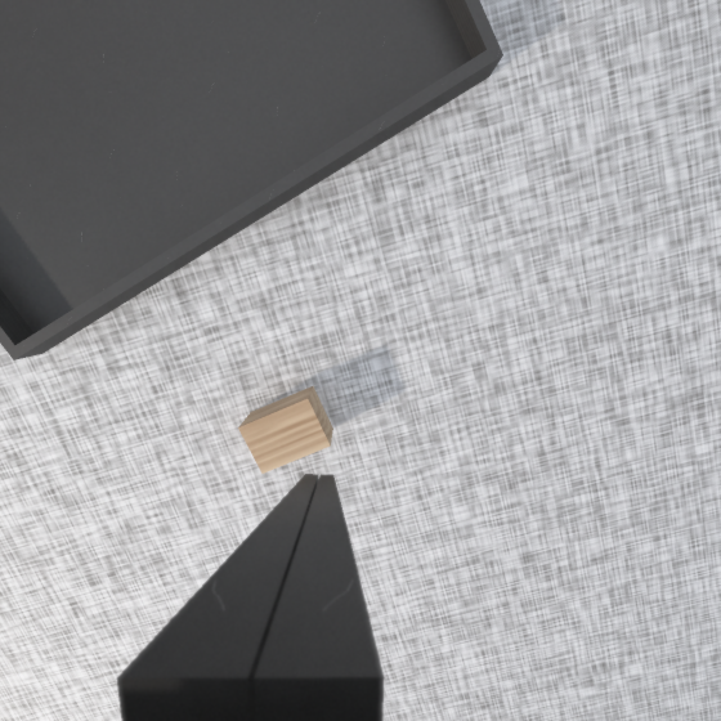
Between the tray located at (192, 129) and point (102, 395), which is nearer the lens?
The nearer one is the tray located at (192, 129).
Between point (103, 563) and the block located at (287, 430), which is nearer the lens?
The nearer one is the block located at (287, 430).
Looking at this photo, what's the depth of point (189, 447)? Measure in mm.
Roughly 215 millimetres.
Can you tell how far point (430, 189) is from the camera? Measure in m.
Roughly 0.189 metres.
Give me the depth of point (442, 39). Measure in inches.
That's 6.8 inches.
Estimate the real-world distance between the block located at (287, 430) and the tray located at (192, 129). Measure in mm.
I'd say 149 millimetres.
